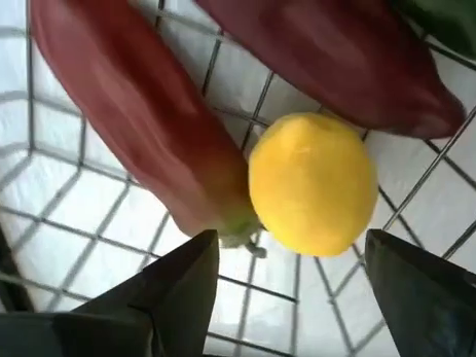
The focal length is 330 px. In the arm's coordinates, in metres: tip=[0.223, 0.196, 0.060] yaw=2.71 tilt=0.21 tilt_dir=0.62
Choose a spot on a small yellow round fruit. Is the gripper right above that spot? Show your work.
Small yellow round fruit: pixel (312, 168)
Where the gripper would land: (293, 212)
Gap right in the image ≈ 0.006 m
Gap up in the image ≈ 0.015 m
Image right, in the arm's axes = (cos(yaw), sin(yaw)) = (cos(2.71), sin(2.71)) = (-0.908, 0.418)
Image up, in the arm's axes = (-sin(yaw), cos(yaw)) = (-0.418, -0.908)
Move = gap right × image right + gap up × image up = 0.006 × (-0.908, 0.418) + 0.015 × (-0.418, -0.908) = (-0.012, -0.011) m
New position = tip + move = (0.223, 0.196) + (-0.012, -0.011) = (0.211, 0.185) m
Length of the move = √((-0.012)² + (-0.011)²) = 0.016 m
Lined up (within 0.02 m)? 0.016 < 0.02, so yes
